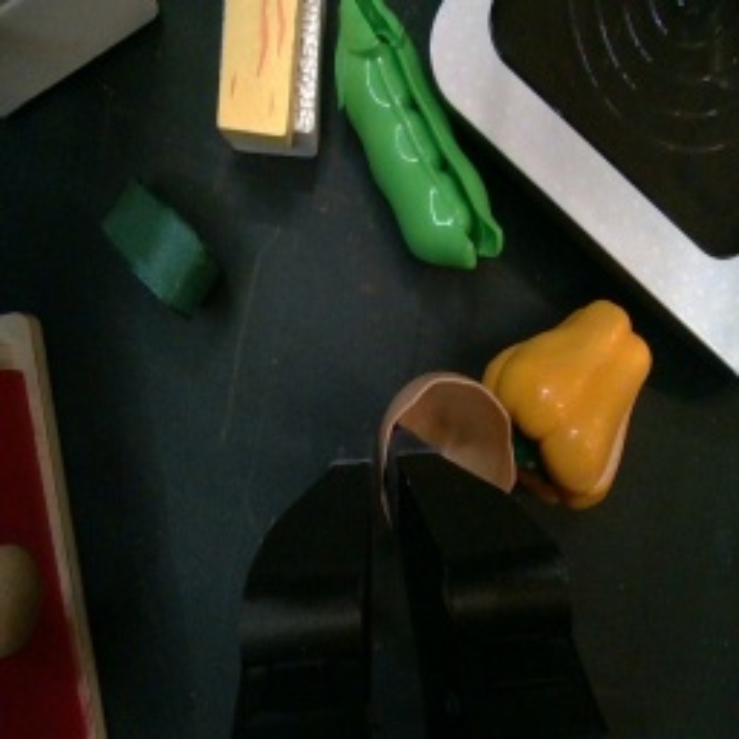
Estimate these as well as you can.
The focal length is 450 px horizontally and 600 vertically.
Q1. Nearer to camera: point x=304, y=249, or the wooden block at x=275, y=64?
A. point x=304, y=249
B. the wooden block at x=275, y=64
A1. B

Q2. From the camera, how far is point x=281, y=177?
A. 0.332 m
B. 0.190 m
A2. B

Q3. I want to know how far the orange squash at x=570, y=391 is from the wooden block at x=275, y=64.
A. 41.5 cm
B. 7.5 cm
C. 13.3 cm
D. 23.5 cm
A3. C

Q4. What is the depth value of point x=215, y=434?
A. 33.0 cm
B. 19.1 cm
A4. B

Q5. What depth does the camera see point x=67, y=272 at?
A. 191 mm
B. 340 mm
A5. A

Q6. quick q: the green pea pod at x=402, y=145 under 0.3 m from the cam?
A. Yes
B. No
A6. A

